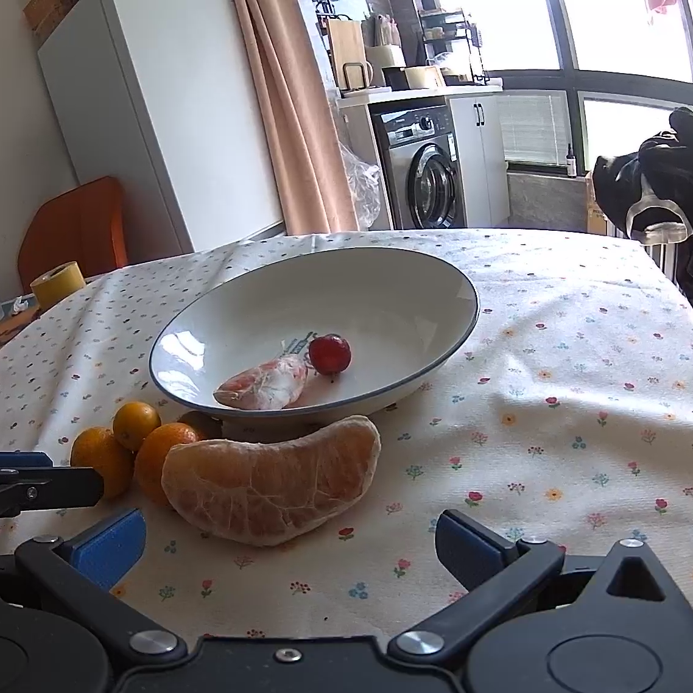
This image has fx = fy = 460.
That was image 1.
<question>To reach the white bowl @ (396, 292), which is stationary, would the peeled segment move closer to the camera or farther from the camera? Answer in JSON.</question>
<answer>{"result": "farther"}</answer>
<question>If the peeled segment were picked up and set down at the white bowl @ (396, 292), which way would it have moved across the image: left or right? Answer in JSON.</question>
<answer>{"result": "right"}</answer>
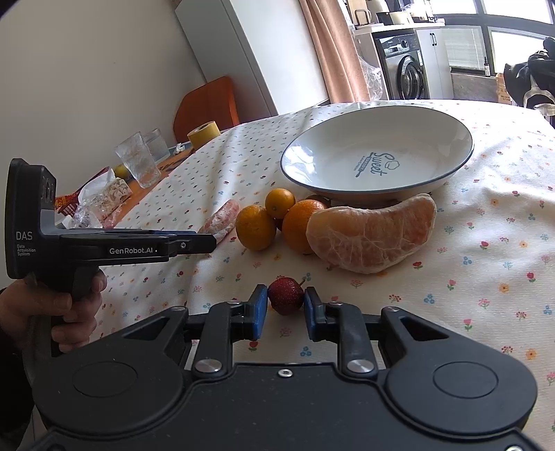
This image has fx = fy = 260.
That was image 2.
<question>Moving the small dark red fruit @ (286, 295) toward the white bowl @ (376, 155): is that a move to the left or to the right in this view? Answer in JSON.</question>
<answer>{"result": "right"}</answer>
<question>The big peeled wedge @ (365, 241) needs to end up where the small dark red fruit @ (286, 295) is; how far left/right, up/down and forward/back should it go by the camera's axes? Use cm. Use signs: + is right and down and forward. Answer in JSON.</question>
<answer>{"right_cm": -5.1, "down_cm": 2.5, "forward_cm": -3.3}</answer>
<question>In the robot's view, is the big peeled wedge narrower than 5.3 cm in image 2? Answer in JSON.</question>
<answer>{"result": true}</answer>
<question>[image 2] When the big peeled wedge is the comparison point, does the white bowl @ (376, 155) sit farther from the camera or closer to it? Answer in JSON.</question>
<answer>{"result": "farther"}</answer>
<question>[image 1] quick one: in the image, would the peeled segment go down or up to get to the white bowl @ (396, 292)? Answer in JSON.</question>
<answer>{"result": "up"}</answer>
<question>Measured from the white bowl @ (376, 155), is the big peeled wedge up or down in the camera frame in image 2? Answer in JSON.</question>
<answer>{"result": "down"}</answer>
